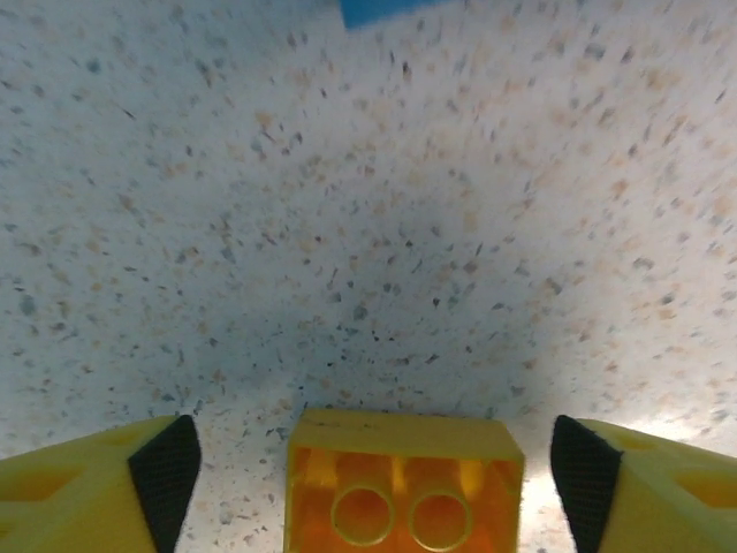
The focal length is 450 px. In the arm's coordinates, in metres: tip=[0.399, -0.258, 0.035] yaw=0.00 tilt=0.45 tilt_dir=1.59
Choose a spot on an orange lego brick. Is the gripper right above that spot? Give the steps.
Orange lego brick: at (382, 483)
Going straight down, the gripper lands at: (374, 440)
Offset right in the image: about 0.002 m
Offset up in the image: about -0.008 m
Image right, in the arm's axes = (cos(yaw), sin(yaw)) = (cos(0.00), sin(0.00)) = (1.000, 0.000)
Image up, in the arm's axes = (-sin(yaw), cos(yaw)) = (0.000, 1.000)
Move = offset right * image right + offset up * image up = 0.002 * (1.000, 0.000) + (-0.008) * (0.000, 1.000) = (0.002, -0.008) m
Target = tip + move = (0.399, -0.258) + (0.002, -0.008) = (0.401, -0.266) m
Length of the move = sqrt(0.002^2 + (-0.008)^2) = 0.008 m
Lined up (within 0.02 m)? 0.008 < 0.02, so yes
